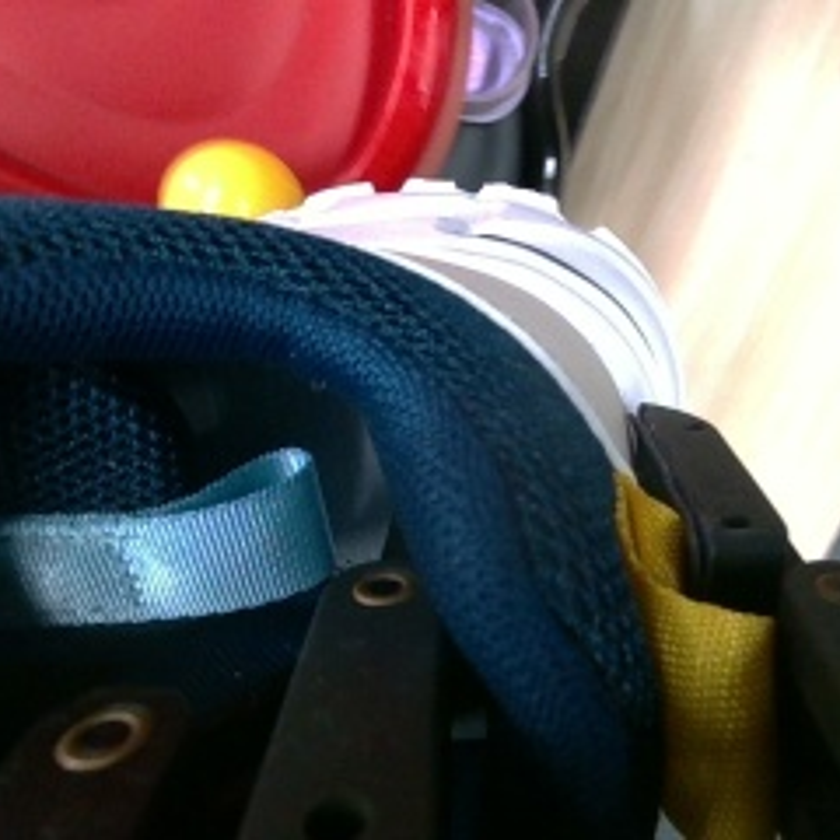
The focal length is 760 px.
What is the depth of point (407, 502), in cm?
7.6
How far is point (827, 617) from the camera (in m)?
0.068
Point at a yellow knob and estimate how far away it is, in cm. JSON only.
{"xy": [232, 180], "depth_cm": 16.1}
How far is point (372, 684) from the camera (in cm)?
6.2
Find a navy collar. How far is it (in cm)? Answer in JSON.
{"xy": [495, 474], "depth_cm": 7.4}
